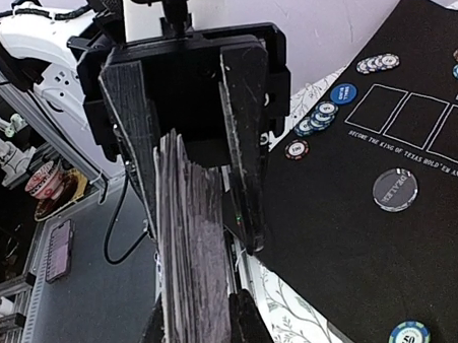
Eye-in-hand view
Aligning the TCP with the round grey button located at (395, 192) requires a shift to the right.
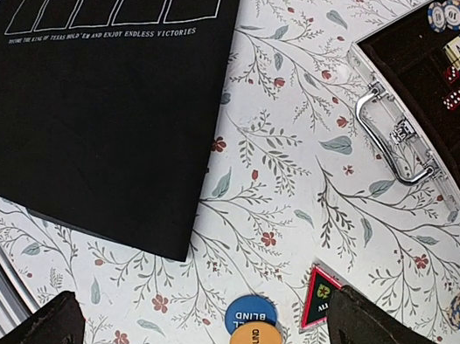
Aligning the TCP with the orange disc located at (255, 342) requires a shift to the right.
